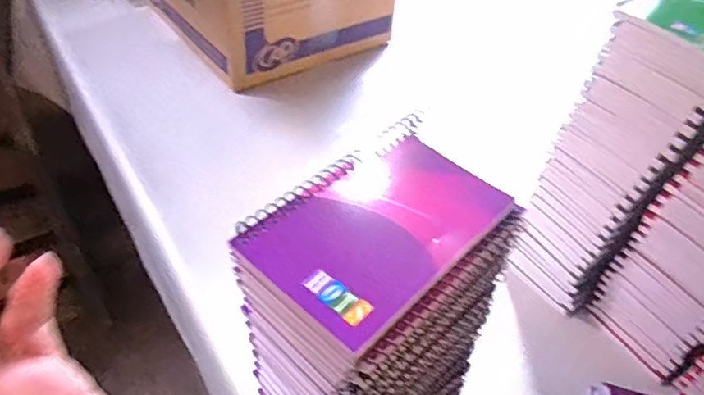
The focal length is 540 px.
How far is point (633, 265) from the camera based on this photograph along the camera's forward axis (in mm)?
465

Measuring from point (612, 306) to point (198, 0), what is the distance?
1.956 feet

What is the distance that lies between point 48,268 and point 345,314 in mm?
119

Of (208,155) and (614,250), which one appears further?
(208,155)

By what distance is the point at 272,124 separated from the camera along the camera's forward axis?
0.720 metres

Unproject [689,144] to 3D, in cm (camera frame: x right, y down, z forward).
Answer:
(23.9, -3.7, 38.2)

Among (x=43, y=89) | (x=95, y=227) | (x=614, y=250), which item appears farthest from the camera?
(x=95, y=227)

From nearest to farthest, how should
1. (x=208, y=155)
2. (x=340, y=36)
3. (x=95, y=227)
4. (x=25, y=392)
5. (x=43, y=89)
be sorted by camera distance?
(x=25, y=392)
(x=208, y=155)
(x=340, y=36)
(x=43, y=89)
(x=95, y=227)

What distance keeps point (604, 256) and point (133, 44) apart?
682mm

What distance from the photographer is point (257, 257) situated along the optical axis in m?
0.248

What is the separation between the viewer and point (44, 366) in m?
0.210

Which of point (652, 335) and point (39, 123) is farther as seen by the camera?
point (39, 123)

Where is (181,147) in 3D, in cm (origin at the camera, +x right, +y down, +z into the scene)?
(-21.5, -6.3, 68.4)

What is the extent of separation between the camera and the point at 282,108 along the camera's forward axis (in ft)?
2.398

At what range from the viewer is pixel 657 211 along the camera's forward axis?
42.1 cm

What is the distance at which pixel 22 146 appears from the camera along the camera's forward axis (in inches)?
43.42

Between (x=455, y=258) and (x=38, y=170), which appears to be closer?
(x=455, y=258)

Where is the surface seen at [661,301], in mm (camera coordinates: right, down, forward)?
(260, 87, 453)

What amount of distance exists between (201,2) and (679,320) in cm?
62.9

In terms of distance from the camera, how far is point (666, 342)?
466mm

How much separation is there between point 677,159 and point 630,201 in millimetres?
52

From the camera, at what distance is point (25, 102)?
3.458 ft

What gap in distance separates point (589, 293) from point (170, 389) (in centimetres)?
108.1
